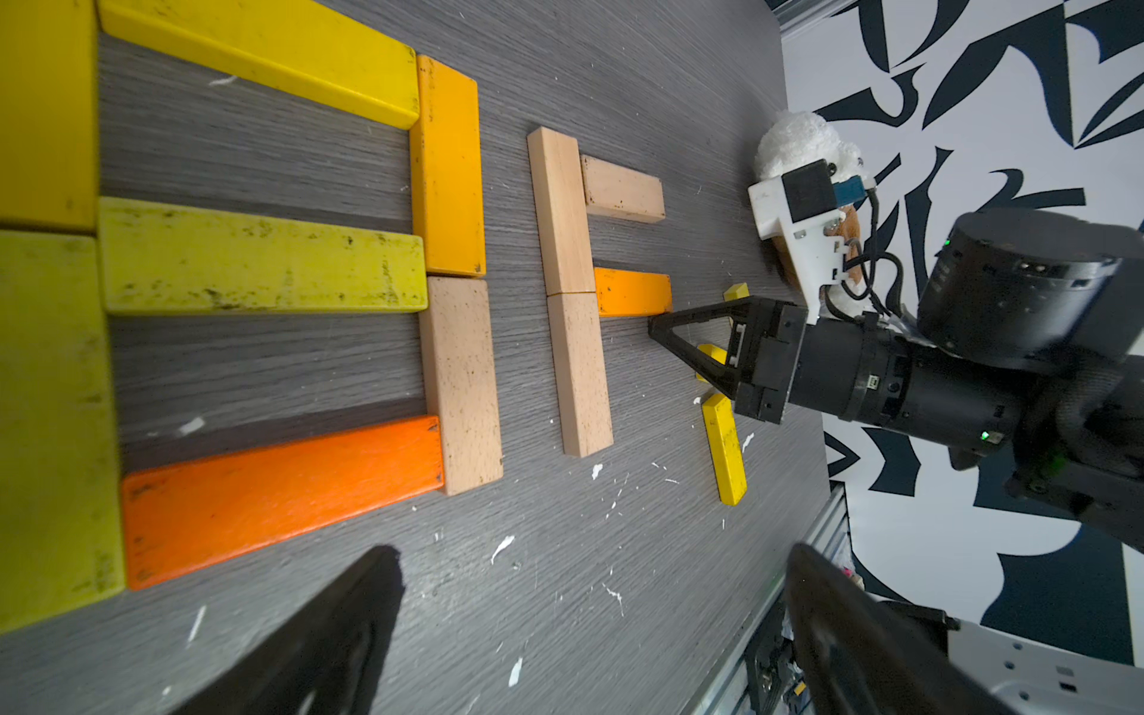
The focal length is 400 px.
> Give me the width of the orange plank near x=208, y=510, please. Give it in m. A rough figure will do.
It measures about 0.03 m.
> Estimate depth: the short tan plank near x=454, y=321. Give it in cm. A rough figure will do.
About 18 cm.
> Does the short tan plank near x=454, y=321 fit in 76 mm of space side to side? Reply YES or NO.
YES
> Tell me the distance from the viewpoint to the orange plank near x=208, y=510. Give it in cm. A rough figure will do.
Around 12 cm.
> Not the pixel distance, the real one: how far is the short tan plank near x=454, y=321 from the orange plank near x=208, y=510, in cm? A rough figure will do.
~10 cm
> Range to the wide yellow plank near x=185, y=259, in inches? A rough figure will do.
That's 5 in.
